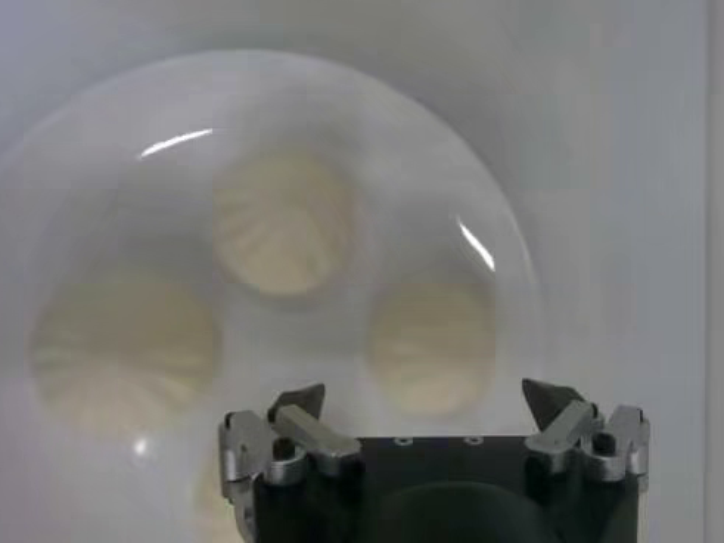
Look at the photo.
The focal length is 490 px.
What distance is there between the spot at pixel (625, 245) and the spot at pixel (280, 36)?
a: 128.9 centimetres
b: 27.3 centimetres
c: 59.4 centimetres
Answer: b
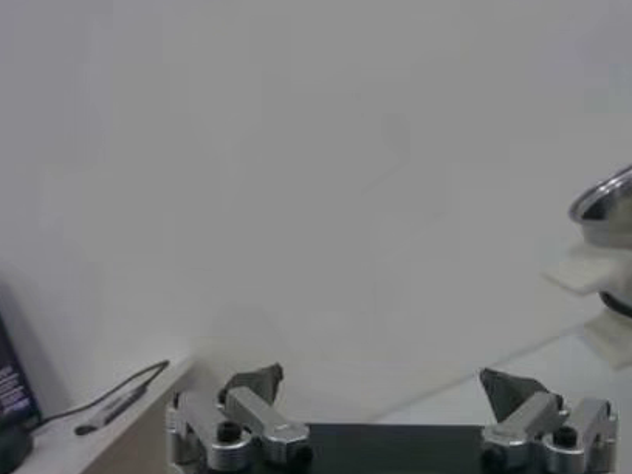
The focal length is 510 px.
What distance is there between the spot at pixel (164, 143) and the spot at pixel (471, 126)?
a: 25.8 centimetres
b: 42.9 centimetres
c: 71.3 centimetres
Answer: b
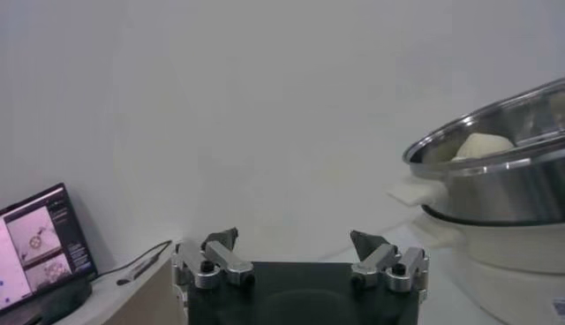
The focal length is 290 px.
What distance is there between the spot at pixel (373, 77) and the spot at pixel (169, 89)?
a: 49.4 centimetres
b: 253.3 centimetres
c: 146.9 centimetres
d: 85.2 centimetres
Answer: a
